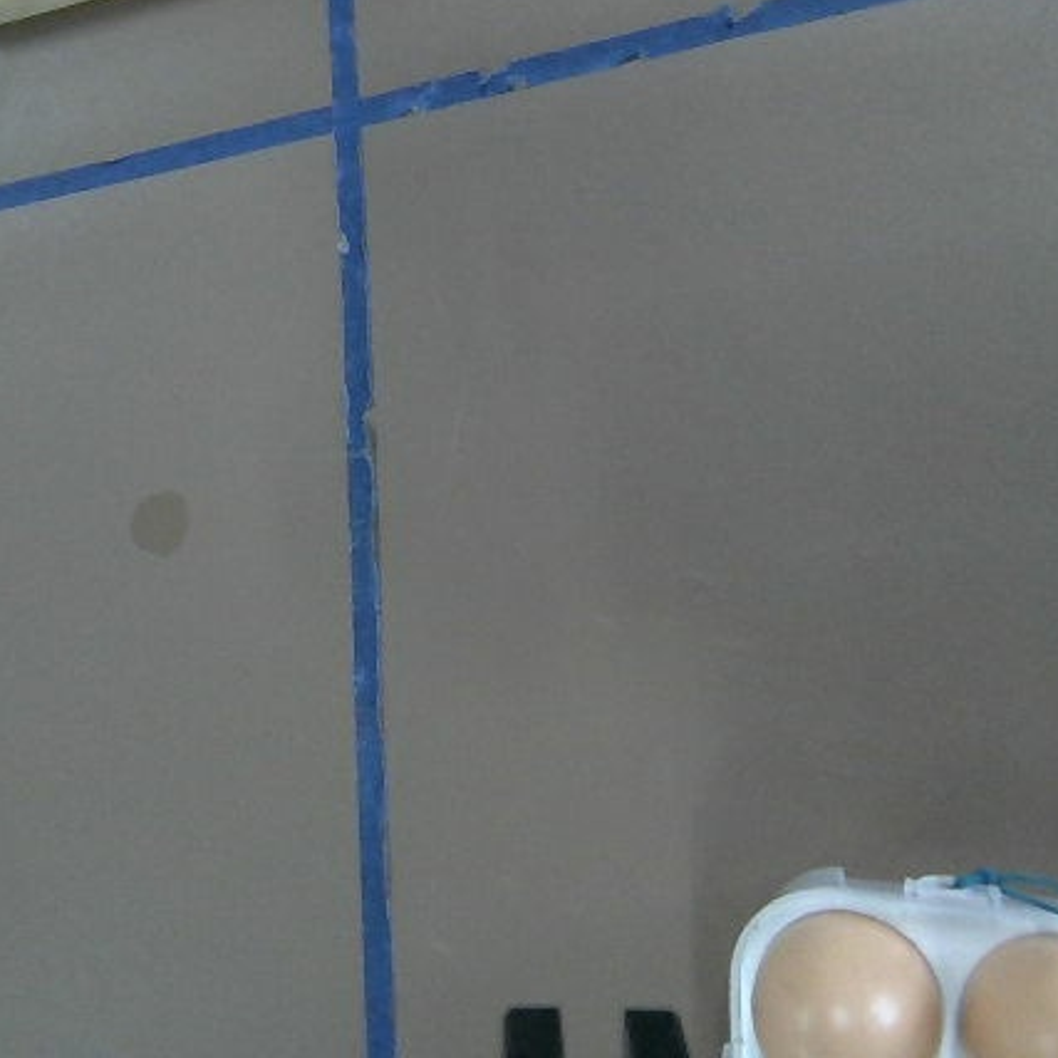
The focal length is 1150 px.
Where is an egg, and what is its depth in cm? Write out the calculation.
Location: (846, 989)
Edges: (756, 984), (937, 984)
Span in pixels = 937 - 756 = 181 px
Real span ~ 4.2 cm
Depth = focal length * real span / span in pixels = 1150 * 4.2 / 181 = 26.7 cm
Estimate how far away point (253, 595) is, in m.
0.381
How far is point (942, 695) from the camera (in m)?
0.306
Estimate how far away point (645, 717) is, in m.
0.332
